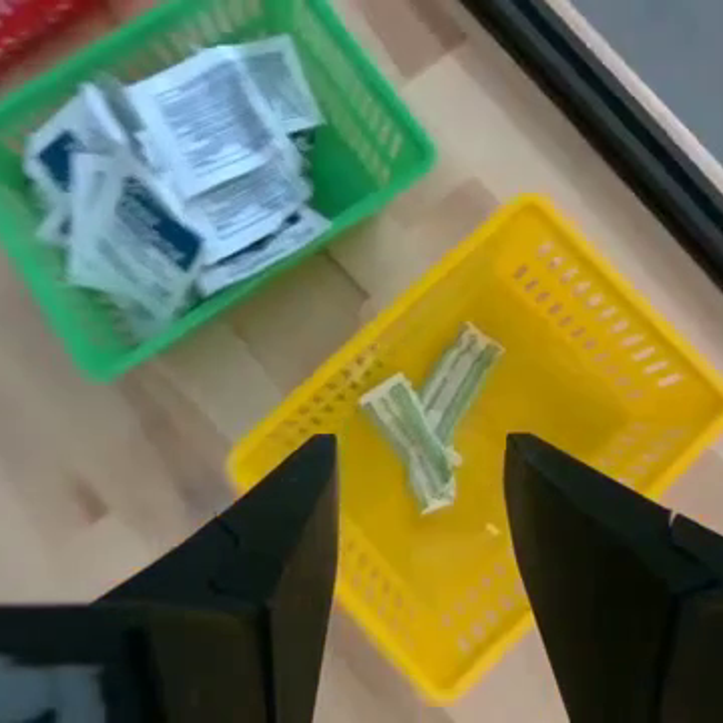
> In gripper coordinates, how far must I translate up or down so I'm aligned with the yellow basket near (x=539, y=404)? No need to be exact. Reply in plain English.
You'd move 62 millimeters down.
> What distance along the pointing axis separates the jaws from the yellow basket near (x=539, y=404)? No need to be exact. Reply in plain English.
166 millimeters along the approach axis.
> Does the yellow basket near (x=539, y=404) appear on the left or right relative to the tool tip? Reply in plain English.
Hmm, right.
